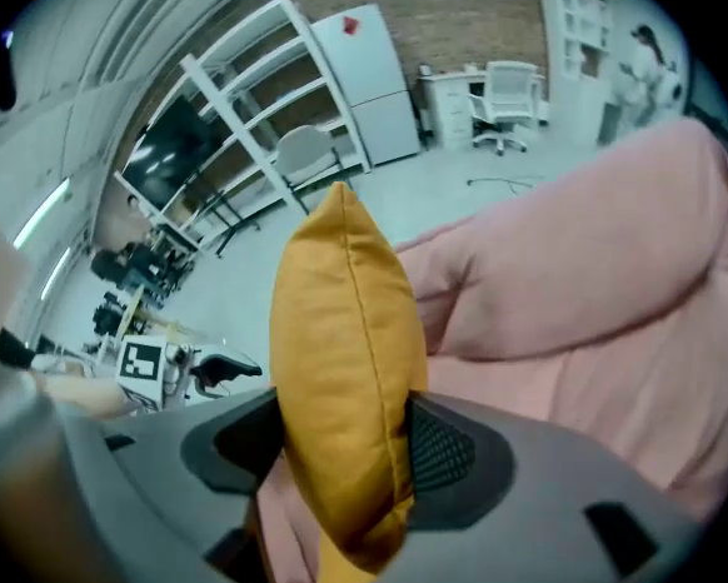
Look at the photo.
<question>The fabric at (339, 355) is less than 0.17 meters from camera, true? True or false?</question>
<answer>True.</answer>
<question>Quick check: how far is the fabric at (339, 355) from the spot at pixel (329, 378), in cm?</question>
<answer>1.0 centimeters.</answer>
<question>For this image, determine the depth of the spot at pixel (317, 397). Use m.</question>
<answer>0.071 meters.</answer>
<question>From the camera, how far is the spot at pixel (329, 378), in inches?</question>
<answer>2.9 inches.</answer>
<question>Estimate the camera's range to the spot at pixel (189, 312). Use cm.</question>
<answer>174.6 centimeters.</answer>
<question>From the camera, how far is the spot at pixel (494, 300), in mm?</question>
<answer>188 millimeters.</answer>
